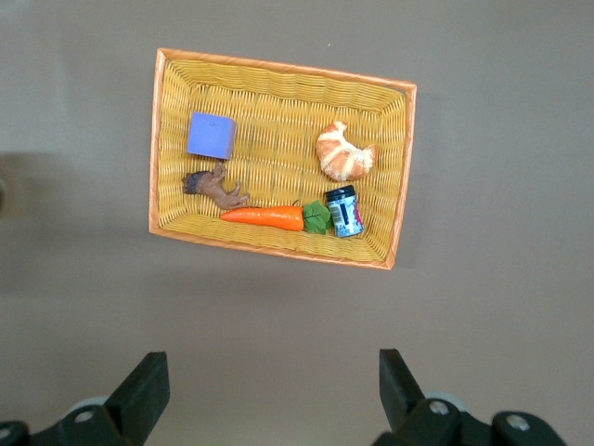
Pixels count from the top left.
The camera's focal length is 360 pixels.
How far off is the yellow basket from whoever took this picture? 599mm
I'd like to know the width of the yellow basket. 392mm
